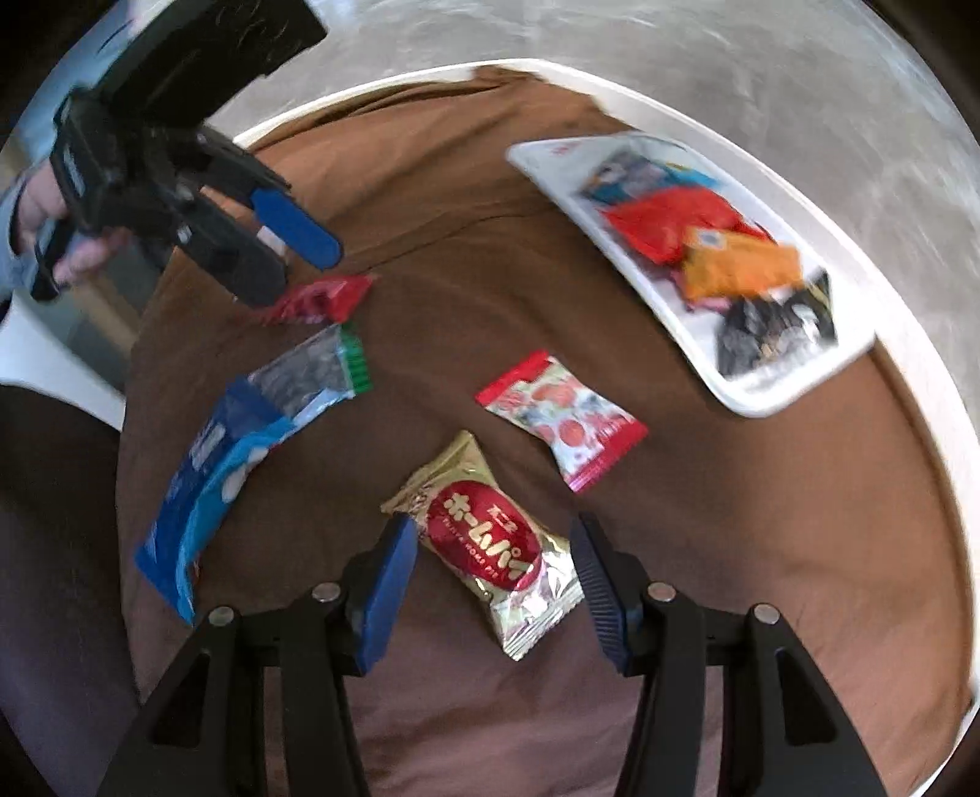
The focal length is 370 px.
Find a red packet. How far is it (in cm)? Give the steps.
Location: (587, 433)
Opposite edges: (514, 369), (614, 463)
Apparent size = sqrt((614 - 514)^2 + (463 - 369)^2) = 137 px
True size: about 6.5 cm
Depth = focal length * true size / apparent size = 370 * 6.5 / 137 = 17.6 cm
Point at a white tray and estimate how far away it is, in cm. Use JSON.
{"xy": [559, 164], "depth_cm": 25.0}
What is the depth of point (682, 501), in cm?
14.9
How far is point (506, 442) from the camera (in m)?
0.165
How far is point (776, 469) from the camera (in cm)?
15.0
